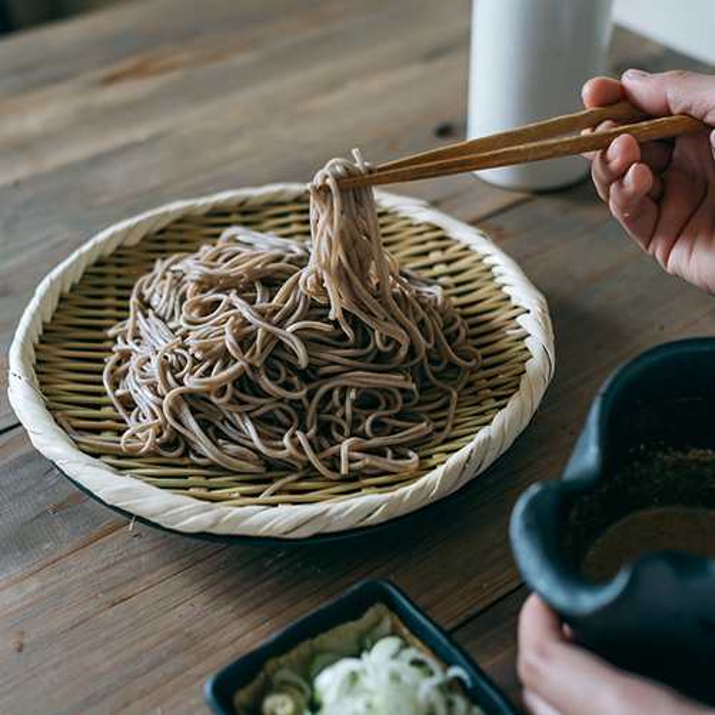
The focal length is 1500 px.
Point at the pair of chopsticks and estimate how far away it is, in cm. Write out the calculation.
Location: (529, 145)
Edges: (338, 182), (701, 122)
Size in pixels = √((701 - 338)² + (182 - 122)²) = 368 px
Real size ≈ 16.2 cm
Distance from the camera = focal length × real size / size in pixels = 1500 × 16.2 / 368 = 66.0 cm
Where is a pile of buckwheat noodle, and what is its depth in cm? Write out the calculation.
Location: (291, 351)
Edges: (105, 371), (465, 331)
Size in pixels = √((465 - 105)² + (371 - 331)²) = 362 px
Real size ≈ 16.2 cm
Distance from the camera = focal length × real size / size in pixels = 1500 × 16.2 / 362 = 67.1 cm
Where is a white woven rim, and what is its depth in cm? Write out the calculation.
Location: (283, 514)
Edges: (9, 393), (545, 385)
Size in pixels = √((545 - 9)² + (393 - 385)²) = 536 px
Real size ≈ 22.5 cm
Distance from the camera = focal length × real size / size in pixels = 1500 × 22.5 / 536 = 63.0 cm
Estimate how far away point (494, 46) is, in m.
0.803
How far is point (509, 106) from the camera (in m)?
0.817
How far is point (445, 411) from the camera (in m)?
0.670
